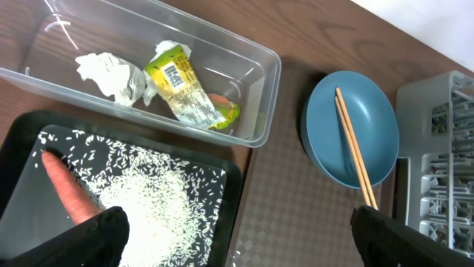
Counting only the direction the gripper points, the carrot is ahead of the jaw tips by 148mm.
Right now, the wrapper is 248mm from the gripper tips.
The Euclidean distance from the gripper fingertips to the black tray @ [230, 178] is 273mm.
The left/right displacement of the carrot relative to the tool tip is 196mm to the left.
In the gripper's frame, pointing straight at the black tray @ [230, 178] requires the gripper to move down.
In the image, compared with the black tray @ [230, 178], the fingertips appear lower.
